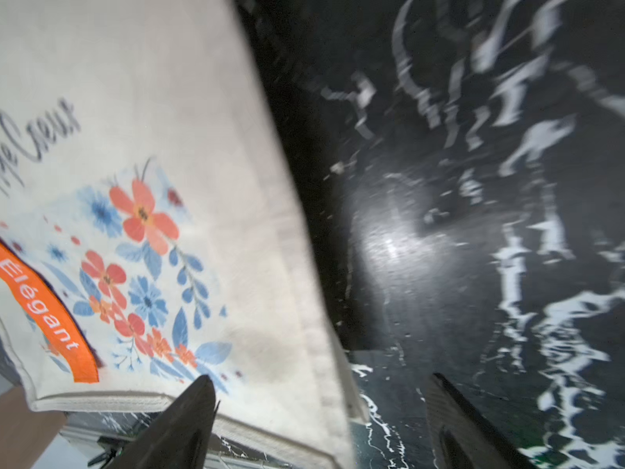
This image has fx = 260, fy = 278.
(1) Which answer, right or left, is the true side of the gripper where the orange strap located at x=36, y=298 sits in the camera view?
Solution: Left.
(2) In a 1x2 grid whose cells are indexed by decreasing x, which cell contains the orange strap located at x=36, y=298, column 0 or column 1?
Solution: Column 1.
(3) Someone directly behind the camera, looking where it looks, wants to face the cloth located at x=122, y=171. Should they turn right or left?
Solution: Left.
